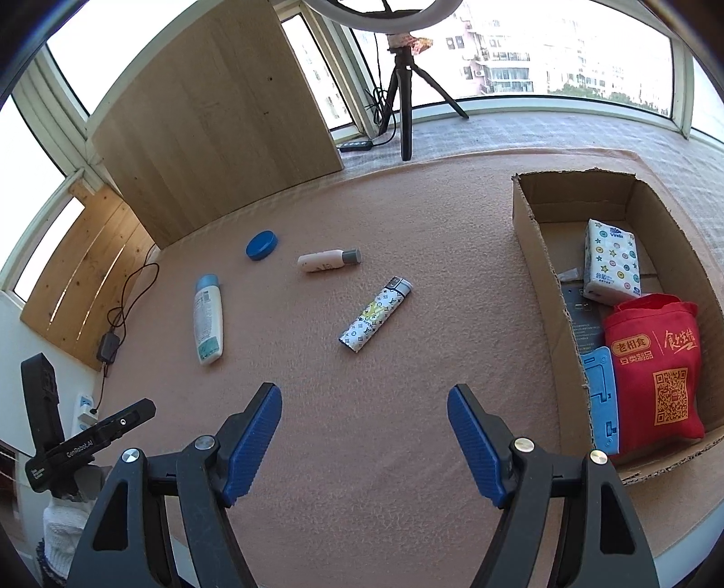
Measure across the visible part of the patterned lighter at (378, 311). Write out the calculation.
True span: about 8.2 cm
Opposite edges: (347, 346), (406, 280)
Span in pixels = sqrt((406 - 347)^2 + (346 - 280)^2) = 89 px
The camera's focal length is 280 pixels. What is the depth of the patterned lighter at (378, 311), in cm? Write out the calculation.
Distance = focal length * true span / span in pixels = 280 * 8.2 / 89 = 25.8 cm
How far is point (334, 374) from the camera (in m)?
0.25
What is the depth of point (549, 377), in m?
0.18
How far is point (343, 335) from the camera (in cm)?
25.2
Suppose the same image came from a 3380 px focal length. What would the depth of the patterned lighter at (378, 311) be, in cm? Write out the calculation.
Distance = focal length * true span / span in pixels = 3380 * 8.2 / 89 = 311.4 cm
